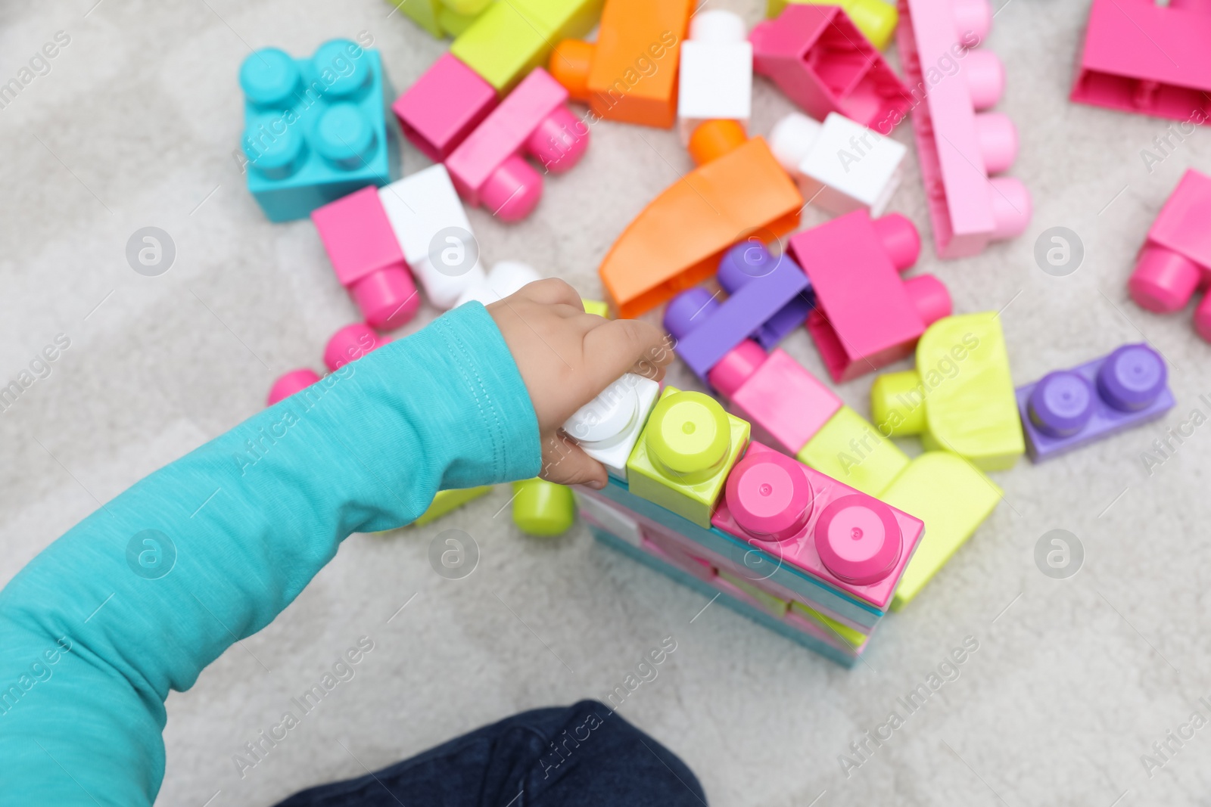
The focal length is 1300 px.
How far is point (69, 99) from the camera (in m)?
0.60
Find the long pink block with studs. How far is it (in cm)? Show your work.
Position in the image: (515, 138)
Edges: (471, 203), (567, 91)
Apparent size = √((567 − 471)² + (203 − 91)²) = 148 px
Physical size ≈ 6.4 cm
Depth = focal length × physical size / apparent size = 1300 × 6.4 / 148 = 56.2 cm
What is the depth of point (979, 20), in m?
0.56
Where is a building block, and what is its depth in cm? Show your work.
Position in the image: (819, 526)
Edges: (730, 479), (904, 566)
Apparent size = √((904 − 730)² + (566 − 479)²) = 195 px
Physical size ≈ 6.2 cm
Depth = focal length × physical size / apparent size = 1300 × 6.2 / 195 = 41.3 cm
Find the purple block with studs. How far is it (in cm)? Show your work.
Position in the image: (1094, 401)
Edges: (1025, 429), (1166, 370)
Apparent size = √((1166 − 1025)² + (429 − 370)²) = 153 px
Physical size ≈ 6.0 cm
Depth = focal length × physical size / apparent size = 1300 × 6.0 / 153 = 51.0 cm
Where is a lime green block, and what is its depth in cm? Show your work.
Position in the image: (940, 512)
Edges: (898, 610), (960, 456)
Apparent size = √((960 − 898)² + (610 − 456)²) = 166 px
Physical size ≈ 6.3 cm
Depth = focal length × physical size / apparent size = 1300 × 6.3 / 166 = 49.3 cm
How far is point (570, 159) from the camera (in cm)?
56.8
